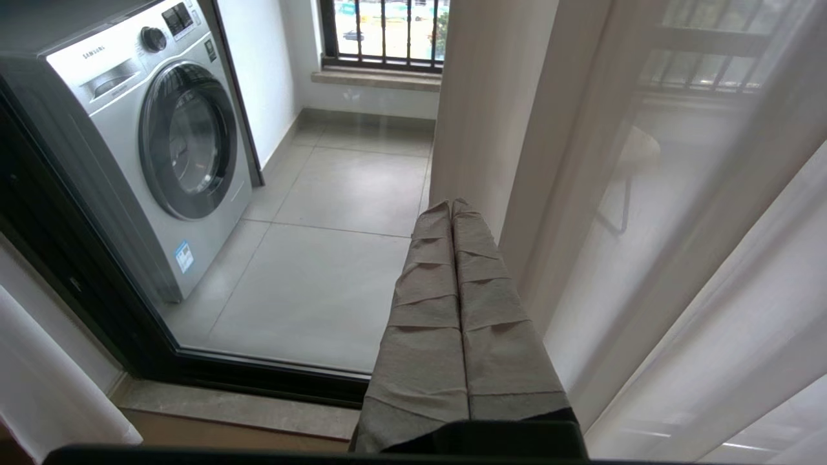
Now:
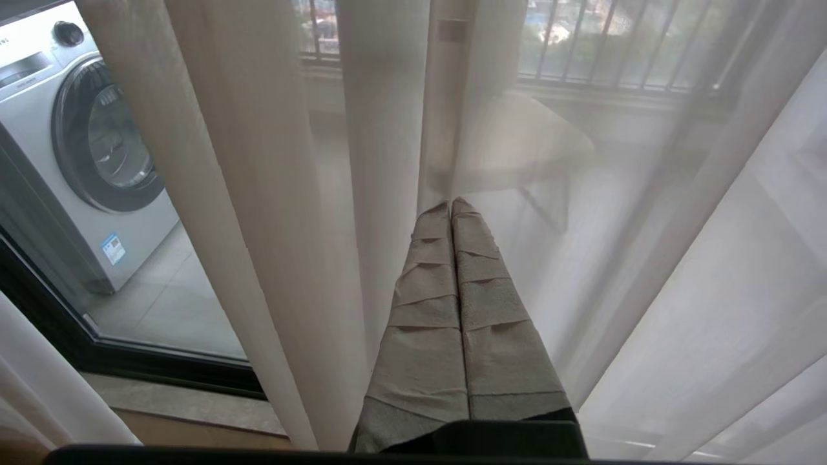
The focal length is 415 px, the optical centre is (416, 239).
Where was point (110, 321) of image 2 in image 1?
[182, 330]
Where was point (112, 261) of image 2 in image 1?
[183, 269]
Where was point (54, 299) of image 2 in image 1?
[145, 310]
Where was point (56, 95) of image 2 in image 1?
[143, 103]
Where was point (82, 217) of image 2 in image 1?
[161, 226]
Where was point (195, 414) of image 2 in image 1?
[288, 423]
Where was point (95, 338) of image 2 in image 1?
[177, 348]
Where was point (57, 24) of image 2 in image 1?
[143, 30]
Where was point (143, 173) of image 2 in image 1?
[209, 177]
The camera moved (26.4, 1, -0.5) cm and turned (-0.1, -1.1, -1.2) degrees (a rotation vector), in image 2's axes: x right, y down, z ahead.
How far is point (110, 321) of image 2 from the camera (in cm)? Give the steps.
Same point in image 1: (182, 330)
Lens distortion: small
Corrected for the turn = (182, 330) rotated by (0.1, 1.1, 1.2) degrees = (191, 324)
Disparity in x = 191 - 110 = 81 px
Pixels from centre = 191 - 416 = -225 px
Depth = (focal length * move right - pixels from centre * move ahead) / disparity = (415 * 26.4 - (-225) * (-0.5)) / 81 = (10956 - 112.5) / 81 = 10843.5 / 81 = 133.9 cm
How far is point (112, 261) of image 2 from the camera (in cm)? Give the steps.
Same point in image 1: (183, 269)
Lens distortion: small
Corrected for the turn = (183, 269) rotated by (0.1, 1.1, 1.2) degrees = (193, 263)
Disparity in x = 193 - 112 = 81 px
Pixels from centre = 193 - 416 = -223 px
Depth = (focal length * move right - pixels from centre * move ahead) / disparity = (415 * 26.4 - (-223) * (-0.5)) / 81 = (10956 - 111.5) / 81 = 10844.5 / 81 = 133.9 cm
